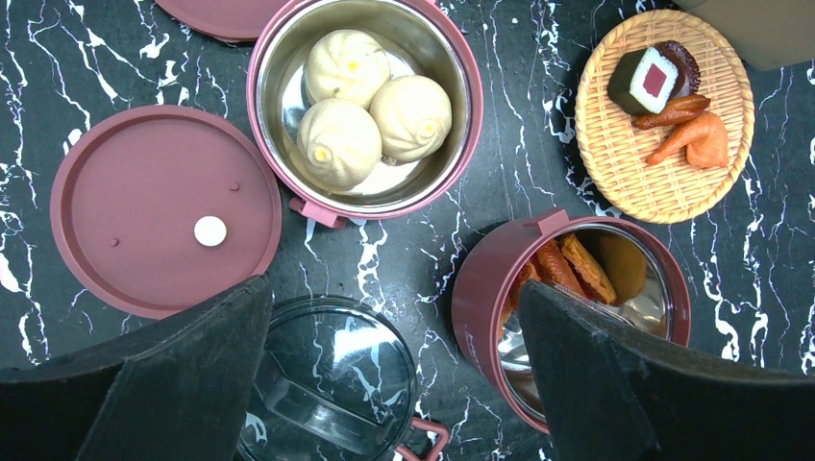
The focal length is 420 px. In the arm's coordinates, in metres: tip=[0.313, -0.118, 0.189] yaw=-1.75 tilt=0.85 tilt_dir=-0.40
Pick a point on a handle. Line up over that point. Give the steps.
Handle: at (423, 424)
Going straight down, the gripper lands at: (342, 246)
Error right in the image ≈ 0.063 m
Error up in the image ≈ -0.145 m
Image right, in the arm's axes = (cos(yaw), sin(yaw)) = (cos(-1.75), sin(-1.75)) = (-0.178, -0.984)
Image up, in the arm's axes = (-sin(yaw), cos(yaw)) = (0.984, -0.178)
Move = error right × image right + error up × image up = 0.063 × (-0.178, -0.984) + (-0.145) × (0.984, -0.178) = (-0.154, -0.036) m
New position = tip + move = (0.313, -0.118) + (-0.154, -0.036) = (0.159, -0.154) m
Distance to move = √((-0.154)² + (-0.036)²) = 0.158 m
Lined up before moving (within 0.02 m)? 0.158 ≥ 0.02, so no
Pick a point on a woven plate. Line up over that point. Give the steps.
Woven plate: at (663, 192)
Going straight down, the gripper lands at: (342, 246)
Error right in the image ≈ 0.279 m
Error up in the image ≈ 0.044 m
Image right, in the arm's axes = (cos(yaw), sin(yaw)) = (cos(-1.75), sin(-1.75)) = (-0.178, -0.984)
Image up, in the arm's axes = (-sin(yaw), cos(yaw)) = (0.984, -0.178)
Move = error right × image right + error up × image up = 0.279 × (-0.178, -0.984) + 0.044 × (0.984, -0.178) = (-0.006, -0.282) m
New position = tip + move = (0.313, -0.118) + (-0.006, -0.282) = (0.307, -0.400) m
Distance to move = √((-0.006)² + (-0.282)²) = 0.282 m
Lined up before moving (within 0.02 m)? 0.282 ≥ 0.02, so no
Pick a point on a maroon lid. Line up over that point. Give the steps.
Maroon lid: at (165, 168)
Going straight down, the gripper lands at: (342, 246)
Error right in the image ≈ -0.121 m
Error up in the image ≈ 0.056 m
Image right, in the arm's axes = (cos(yaw), sin(yaw)) = (cos(-1.75), sin(-1.75)) = (-0.178, -0.984)
Image up, in the arm's axes = (-sin(yaw), cos(yaw)) = (0.984, -0.178)
Move = error right × image right + error up × image up = -0.121 × (-0.178, -0.984) + 0.056 × (0.984, -0.178) = (0.077, 0.109) m
New position = tip + move = (0.313, -0.118) + (0.077, 0.109) = (0.390, -0.009) m
Distance to move = √(0.077² + 0.109²) = 0.133 m
Lined up before moving (within 0.02 m)? 0.133 ≥ 0.02, so no
